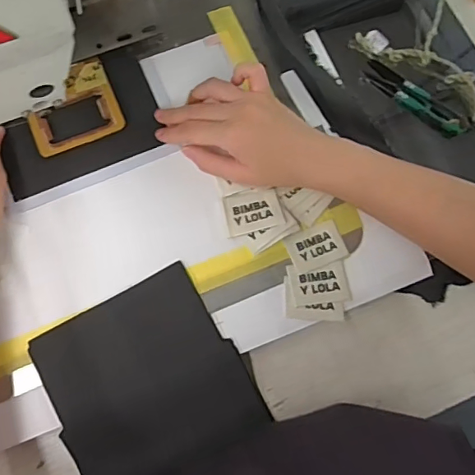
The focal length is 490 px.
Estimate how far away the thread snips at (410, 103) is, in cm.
46.1
